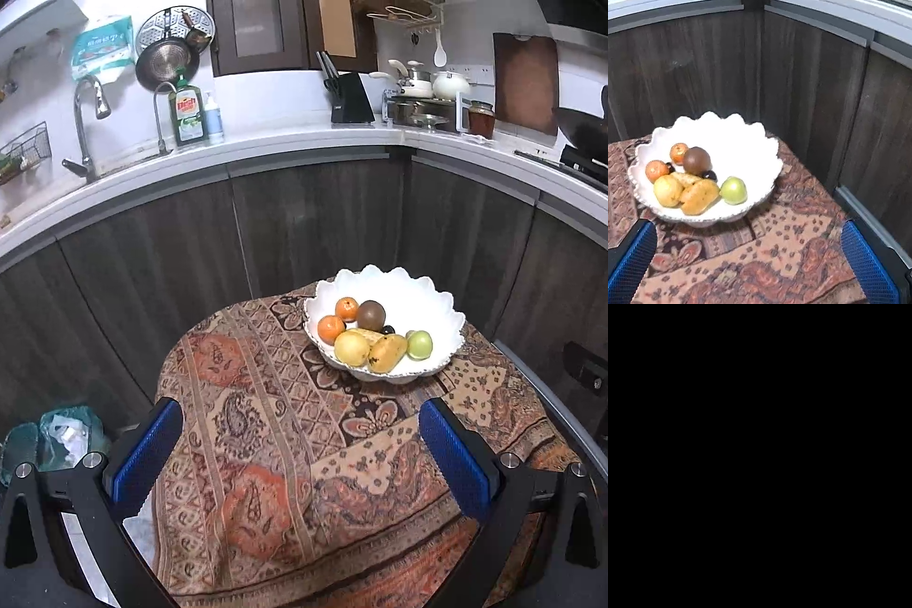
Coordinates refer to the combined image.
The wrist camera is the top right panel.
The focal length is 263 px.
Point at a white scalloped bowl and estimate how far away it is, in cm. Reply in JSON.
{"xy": [745, 145], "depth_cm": 54.5}
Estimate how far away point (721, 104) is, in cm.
77.5
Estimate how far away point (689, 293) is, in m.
0.337
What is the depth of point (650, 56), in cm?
59.5
